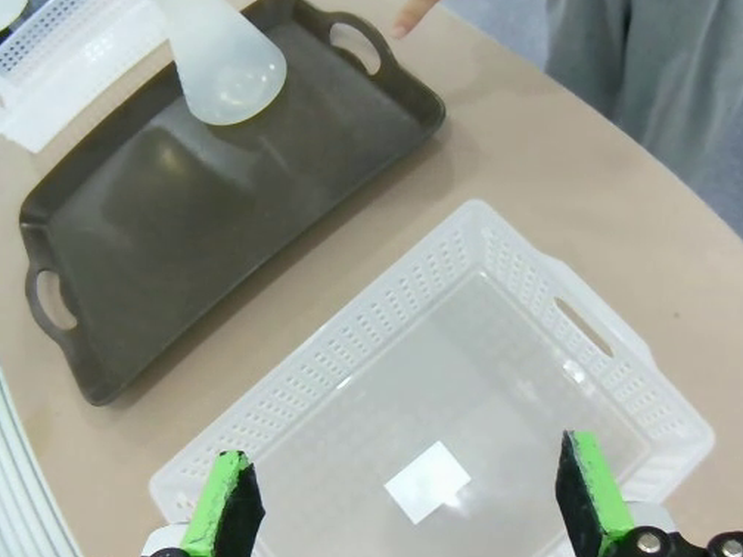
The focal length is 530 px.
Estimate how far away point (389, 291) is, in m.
0.342
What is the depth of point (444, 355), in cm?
38.6
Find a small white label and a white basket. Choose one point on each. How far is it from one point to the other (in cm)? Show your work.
Small white label: pixel (432, 481), depth ≈ 36.3 cm
White basket: pixel (459, 357), depth ≈ 38.4 cm
Offset in the image plane ≈ 8.8 cm
Depth offset = 38.4 − 36.3 = 2.1 cm
Straight-line distance = √(offset in the image plane² + depth offset²) = √(8.8² + 2.1²) = 9.0 cm
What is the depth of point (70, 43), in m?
0.554
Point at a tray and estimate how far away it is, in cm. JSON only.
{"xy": [167, 208], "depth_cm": 46.3}
